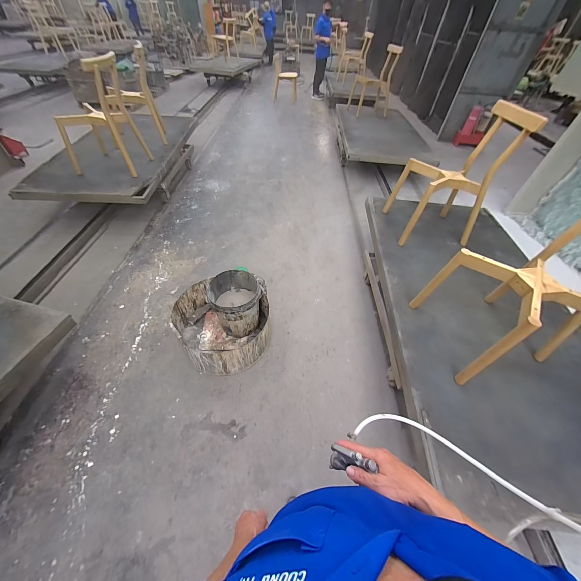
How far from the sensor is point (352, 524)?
26.6 centimetres

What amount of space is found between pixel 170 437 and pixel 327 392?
33.92 inches

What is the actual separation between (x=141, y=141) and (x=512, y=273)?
110.44 inches

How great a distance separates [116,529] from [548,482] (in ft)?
5.54

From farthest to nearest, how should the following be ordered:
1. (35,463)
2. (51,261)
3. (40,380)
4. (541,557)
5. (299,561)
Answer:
1. (51,261)
2. (40,380)
3. (35,463)
4. (541,557)
5. (299,561)

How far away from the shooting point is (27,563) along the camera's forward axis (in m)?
0.97

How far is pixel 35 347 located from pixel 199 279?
1.02m

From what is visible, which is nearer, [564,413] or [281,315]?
[564,413]

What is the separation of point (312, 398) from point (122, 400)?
106.2 cm

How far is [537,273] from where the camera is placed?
3.386 feet

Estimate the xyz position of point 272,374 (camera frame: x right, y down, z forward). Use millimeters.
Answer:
(-107, 511, 1525)

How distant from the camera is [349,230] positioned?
2.41 meters

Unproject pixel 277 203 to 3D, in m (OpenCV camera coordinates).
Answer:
(-0.141, -0.945, 2.735)

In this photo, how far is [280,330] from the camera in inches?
67.44

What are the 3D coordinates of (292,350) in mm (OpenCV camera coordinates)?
(12, 390, 1629)

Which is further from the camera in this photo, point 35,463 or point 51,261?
point 51,261

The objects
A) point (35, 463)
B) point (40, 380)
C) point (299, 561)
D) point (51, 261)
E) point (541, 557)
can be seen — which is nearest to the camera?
point (299, 561)

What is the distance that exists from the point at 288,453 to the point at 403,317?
0.90 m

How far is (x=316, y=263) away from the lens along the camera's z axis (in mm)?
2150

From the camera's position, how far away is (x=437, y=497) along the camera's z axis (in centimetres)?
39.2

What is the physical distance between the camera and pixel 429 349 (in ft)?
3.89

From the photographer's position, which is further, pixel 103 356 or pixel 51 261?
pixel 51 261

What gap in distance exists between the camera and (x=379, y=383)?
1504 millimetres
